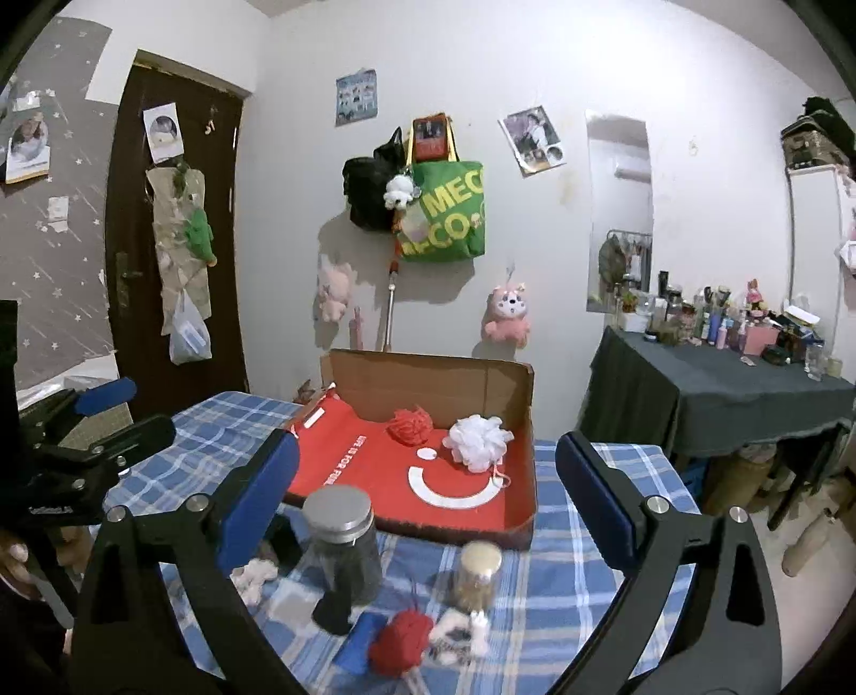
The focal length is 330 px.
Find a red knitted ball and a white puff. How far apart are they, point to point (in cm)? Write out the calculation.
Red knitted ball: at (410, 425), depth ~ 52.1 cm
White puff: at (478, 441), depth ~ 46.8 cm
Gap across the image ~ 10.4 cm
Depth gap = 52.1 - 46.8 = 5.3 cm
Total distance = sqrt(gap across the image**2 + depth gap**2) = sqrt(10.4**2 + 5.3**2) = 11.7 cm
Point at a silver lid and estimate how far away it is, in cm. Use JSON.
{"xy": [338, 505], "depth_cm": 23.8}
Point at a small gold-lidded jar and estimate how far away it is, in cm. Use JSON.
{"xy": [475, 578], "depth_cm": 22.1}
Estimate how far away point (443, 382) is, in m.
0.56
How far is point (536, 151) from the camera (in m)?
1.14
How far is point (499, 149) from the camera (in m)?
1.17
